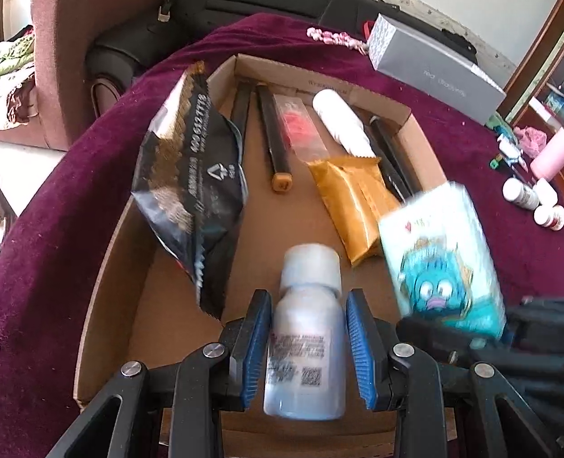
viewer distance to the shallow cardboard tray near (110,257):
9.7 centimeters
distance between the shallow cardboard tray near (110,257) and the black snack bag near (191,176):
5.2 centimeters
farthest of the yellow packet near (355,194) and the grey box near (436,68):
the grey box
